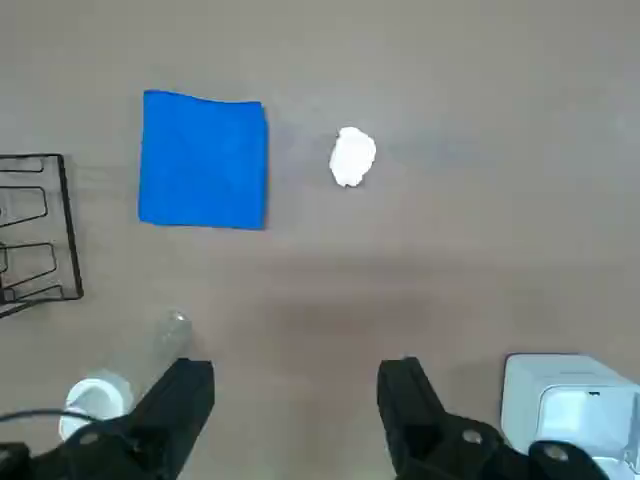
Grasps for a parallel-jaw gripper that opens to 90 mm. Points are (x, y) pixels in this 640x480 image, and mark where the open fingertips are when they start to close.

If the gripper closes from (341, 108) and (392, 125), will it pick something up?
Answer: No

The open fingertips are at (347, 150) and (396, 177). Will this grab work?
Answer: No

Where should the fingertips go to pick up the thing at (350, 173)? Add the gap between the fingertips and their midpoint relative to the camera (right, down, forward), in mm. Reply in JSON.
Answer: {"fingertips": [[326, 149], [376, 167]], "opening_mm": 78, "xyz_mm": [43, -128, 577]}

